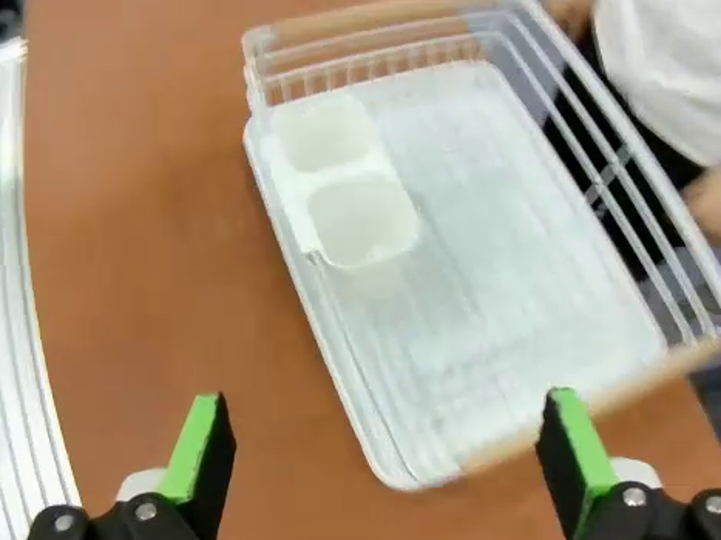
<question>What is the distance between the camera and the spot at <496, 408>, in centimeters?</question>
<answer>48.8 cm</answer>
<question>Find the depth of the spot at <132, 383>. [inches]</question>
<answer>19.3 in</answer>
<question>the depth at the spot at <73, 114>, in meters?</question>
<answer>0.621 m</answer>
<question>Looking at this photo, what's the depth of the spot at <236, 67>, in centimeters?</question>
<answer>65.5 cm</answer>
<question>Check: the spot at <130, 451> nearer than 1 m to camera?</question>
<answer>Yes</answer>
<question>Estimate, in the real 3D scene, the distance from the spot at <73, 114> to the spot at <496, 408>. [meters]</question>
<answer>0.596 m</answer>
